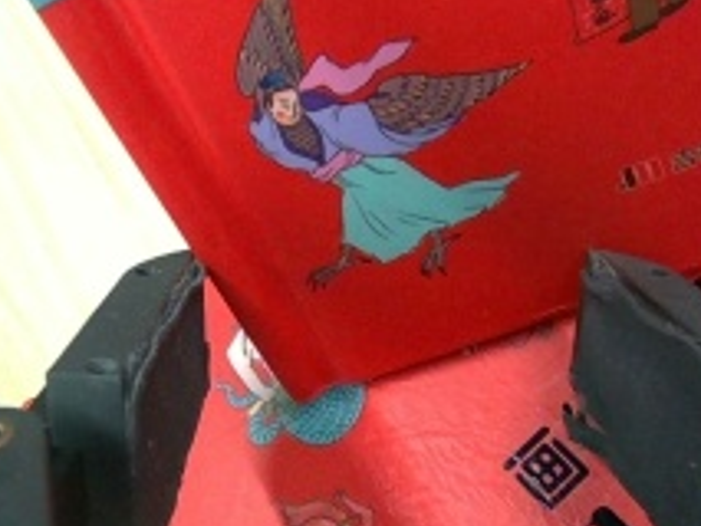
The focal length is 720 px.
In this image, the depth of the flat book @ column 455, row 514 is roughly 10.1 centimeters.
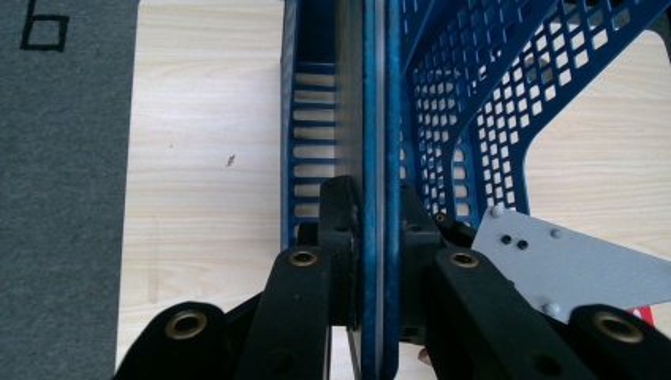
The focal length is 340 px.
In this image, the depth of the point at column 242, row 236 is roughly 38.2 centimeters.
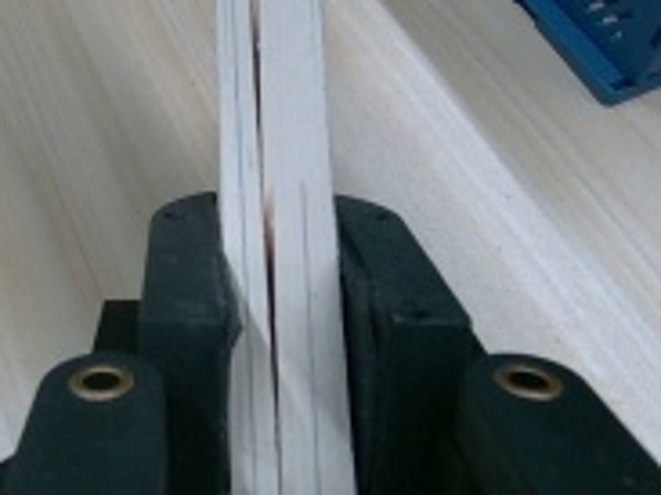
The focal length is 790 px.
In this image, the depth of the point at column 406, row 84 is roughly 25.8 centimeters.
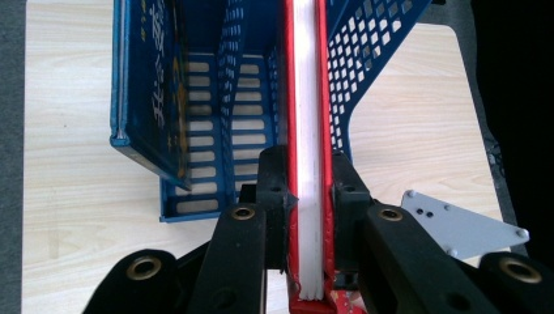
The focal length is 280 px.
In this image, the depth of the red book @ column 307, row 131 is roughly 9.1 centimeters.
